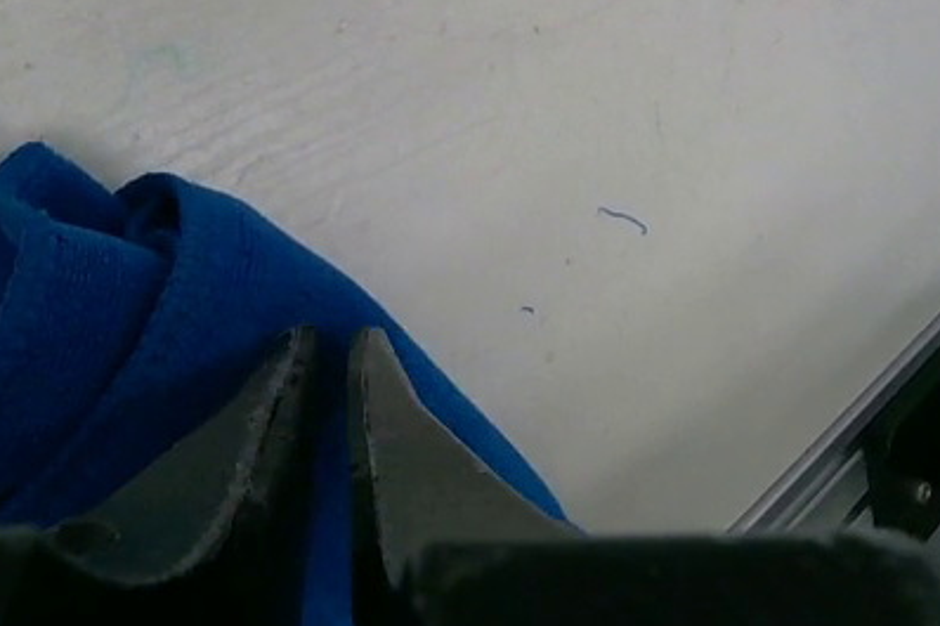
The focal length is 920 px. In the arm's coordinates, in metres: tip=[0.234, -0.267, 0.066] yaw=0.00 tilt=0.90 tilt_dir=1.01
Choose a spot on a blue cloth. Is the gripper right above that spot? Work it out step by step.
Blue cloth: at (90, 322)
Going straight down, the gripper lands at: (192, 274)
Gap right in the image ≈ -0.037 m
Gap up in the image ≈ 0.006 m (measured in the arm's xy plane; from this camera angle, the point appears below the landing spot)
Image right, in the arm's axes = (cos(yaw), sin(yaw)) = (cos(0.00), sin(0.00)) = (1.000, 0.000)
Image up, in the arm's axes = (-sin(yaw), cos(yaw)) = (0.000, 1.000)
Move = gap right * image right + gap up * image up = -0.037 * (1.000, 0.000) + 0.006 * (0.000, 1.000) = (-0.037, 0.006) m
Goal = tip + move = (0.234, -0.267) + (-0.037, 0.006) = (0.197, -0.261) m
Distance to move = sqrt((-0.037)^2 + 0.006^2) = 0.037 m
Lined up (within 0.02 m)? 0.037 >= 0.02, so no
